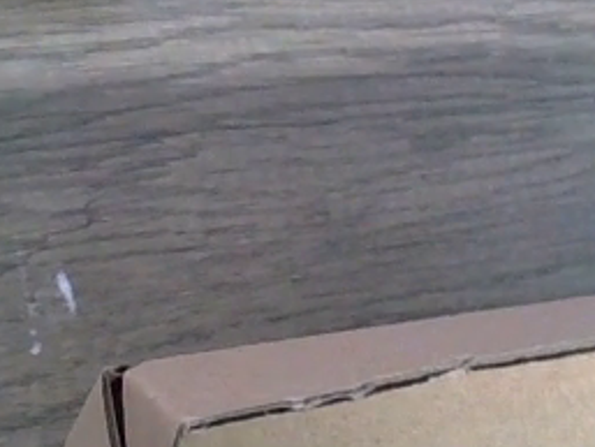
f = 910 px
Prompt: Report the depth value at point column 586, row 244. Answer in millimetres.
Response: Roughly 300 mm

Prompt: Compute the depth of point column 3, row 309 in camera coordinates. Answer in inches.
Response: Roughly 9.2 in

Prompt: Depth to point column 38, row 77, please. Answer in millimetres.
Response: Roughly 256 mm

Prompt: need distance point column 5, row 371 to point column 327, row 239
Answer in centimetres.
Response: Roughly 9.9 cm

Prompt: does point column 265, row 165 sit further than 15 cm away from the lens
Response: Yes

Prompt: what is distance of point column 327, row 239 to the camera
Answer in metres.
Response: Roughly 0.270 m

